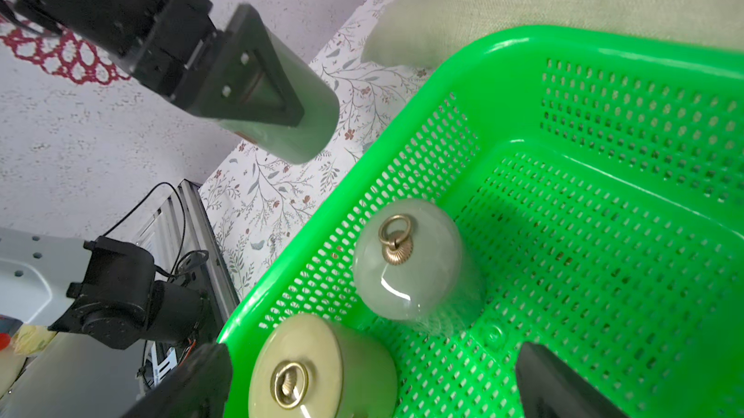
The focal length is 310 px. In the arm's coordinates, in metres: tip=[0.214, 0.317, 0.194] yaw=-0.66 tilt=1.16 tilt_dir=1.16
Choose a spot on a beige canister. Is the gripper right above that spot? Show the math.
Beige canister: pixel (322, 382)
Where the gripper would land: (498, 403)
Offset right in the picture: about -0.087 m
Offset up in the picture: about 0.007 m
Picture right, in the arm's axes = (cos(yaw), sin(yaw)) = (cos(-0.66), sin(-0.66)) = (0.790, -0.613)
Picture up, in the arm's axes = (-sin(yaw), cos(yaw)) = (0.613, 0.790)
Move = offset right * picture right + offset up * picture up = -0.087 * (0.790, -0.613) + 0.007 * (0.613, 0.790) = (-0.064, 0.059) m
Goal = tip + move = (0.214, 0.317) + (-0.064, 0.059) = (0.150, 0.376) m
Length of the move = sqrt((-0.064)^2 + 0.059^2) = 0.087 m
Lined up (within 0.02 m)? 0.087 >= 0.02, so no
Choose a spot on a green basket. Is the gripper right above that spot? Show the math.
Green basket: pixel (615, 162)
Where the gripper would land: (498, 403)
Offset right in the picture: about 0.125 m
Offset up in the picture: about 0.144 m
Picture right, in the arm's axes = (cos(yaw), sin(yaw)) = (cos(-0.66), sin(-0.66)) = (0.790, -0.613)
Picture up, in the arm's axes = (-sin(yaw), cos(yaw)) = (0.613, 0.790)
Move = offset right * picture right + offset up * picture up = 0.125 * (0.790, -0.613) + 0.144 * (0.613, 0.790) = (0.187, 0.037) m
Goal = tip + move = (0.214, 0.317) + (0.187, 0.037) = (0.401, 0.354) m
Length of the move = sqrt(0.187^2 + 0.037^2) = 0.191 m
Lined up (within 0.02 m)? 0.191 >= 0.02, so no
